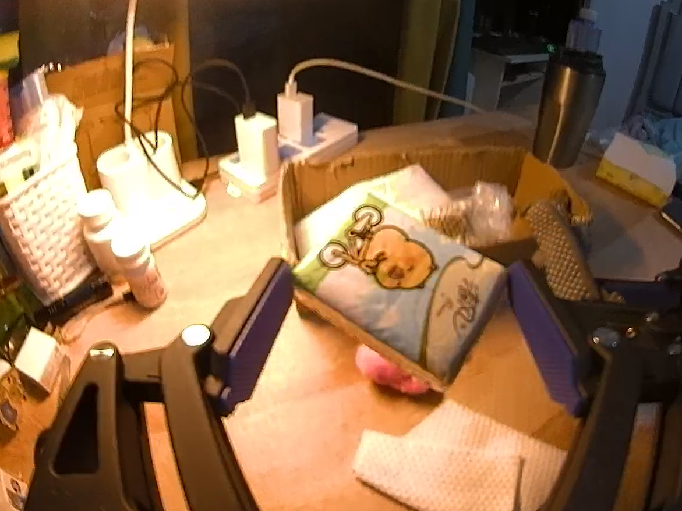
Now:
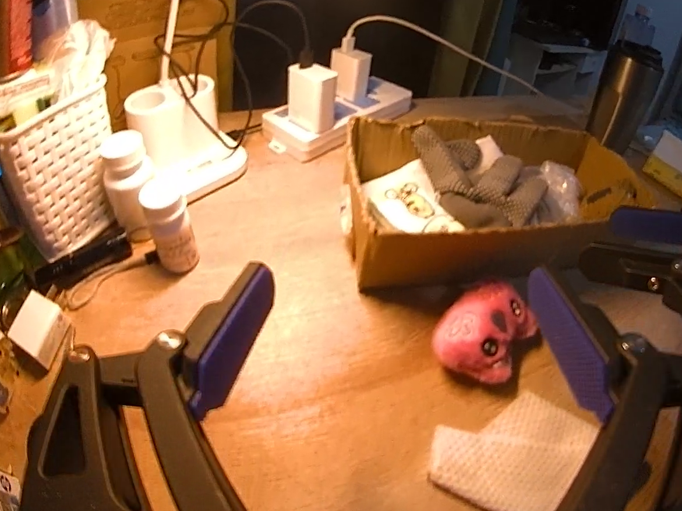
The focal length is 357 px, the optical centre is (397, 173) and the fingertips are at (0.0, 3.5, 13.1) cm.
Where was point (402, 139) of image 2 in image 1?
[336, 177]
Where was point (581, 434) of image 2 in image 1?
[506, 440]
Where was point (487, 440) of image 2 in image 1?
[409, 444]
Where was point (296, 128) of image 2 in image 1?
[246, 173]
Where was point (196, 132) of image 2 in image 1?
[159, 185]
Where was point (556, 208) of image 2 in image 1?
[485, 228]
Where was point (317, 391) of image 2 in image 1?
[262, 401]
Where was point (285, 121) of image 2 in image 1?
[237, 167]
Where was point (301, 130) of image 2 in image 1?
[250, 175]
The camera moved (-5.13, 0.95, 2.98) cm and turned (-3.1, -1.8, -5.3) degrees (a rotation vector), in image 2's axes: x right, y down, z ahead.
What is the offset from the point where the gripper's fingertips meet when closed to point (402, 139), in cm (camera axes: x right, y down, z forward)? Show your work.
Match in image 1: (336, 177)
Lens distortion: small
Corrected for the turn = (336, 177) rotated by (3.1, 1.8, 5.3) degrees = (348, 153)
Shift in x = 348 − 402 = -54 px
Pixels from centre = 348 − 397 = -49 px
Depth = (focal length × move right − pixels from centre × move ahead) / shift = (357 × (-5.13) − (-49) × 2.98) / (-54) = (-1831.41 − (-146.02)) / (-54) = -1685.39 / (-54) = 31.2 cm
Right of the camera = (x − centre x) × depth / focal length = (402 − 397) × 31.2 / 357 = 0.4 cm
Down from the camera = (y − centre y) × depth / focal length = (139 − 173) × 31.2 / 357 = -3.0 cm
Offset = (right, down, depth) − fingertips = (0.4, -3.0, 31.2) − (0.0, 3.5, 13.1) = (0.4, -6.5, 18.1) cm
Between the fingers? no
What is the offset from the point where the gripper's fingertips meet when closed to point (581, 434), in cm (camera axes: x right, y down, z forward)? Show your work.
Match in image 1: (506, 440)
Lens distortion: too large to triangulate
Depth ≈ 15.0 cm
Right of the camera ≈ 11.0 cm
Down from the camera ≈ 15.7 cm
Offset = (right, down, depth) − fingertips = (11.0, 15.7, 15.0) − (0.0, 3.5, 13.1) = (11.0, 12.2, 1.9) cm
Between the fingers? no
